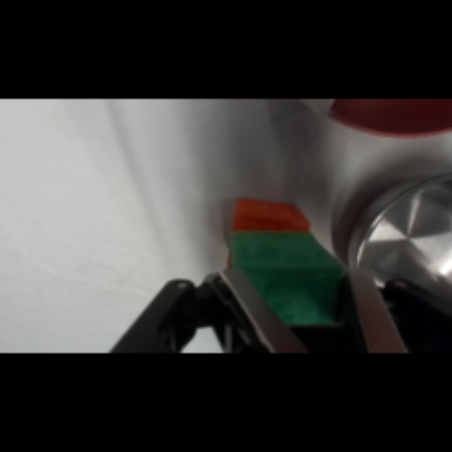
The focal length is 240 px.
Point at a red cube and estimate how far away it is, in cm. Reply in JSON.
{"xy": [267, 214], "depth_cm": 19.2}
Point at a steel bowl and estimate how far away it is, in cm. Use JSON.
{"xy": [408, 237], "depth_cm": 22.0}
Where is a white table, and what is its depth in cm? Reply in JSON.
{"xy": [101, 202], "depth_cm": 23.2}
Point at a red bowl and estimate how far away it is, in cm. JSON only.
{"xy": [394, 114], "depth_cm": 16.1}
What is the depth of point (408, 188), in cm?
17.6
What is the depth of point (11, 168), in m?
0.228
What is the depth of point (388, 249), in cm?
22.5
